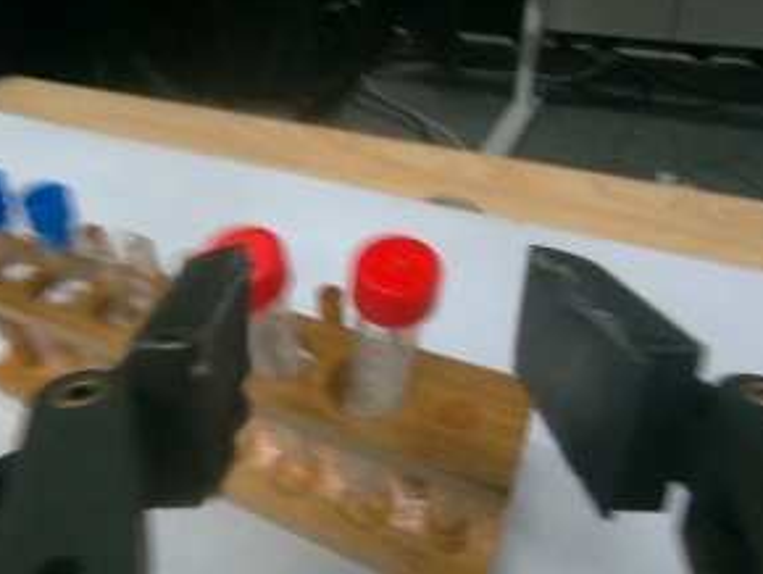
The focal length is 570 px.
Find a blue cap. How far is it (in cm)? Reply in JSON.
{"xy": [48, 201], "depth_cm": 18.5}
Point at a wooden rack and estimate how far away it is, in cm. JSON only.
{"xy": [443, 443], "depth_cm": 14.7}
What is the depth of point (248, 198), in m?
0.388
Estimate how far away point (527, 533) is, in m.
0.209
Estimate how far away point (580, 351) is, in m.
0.078
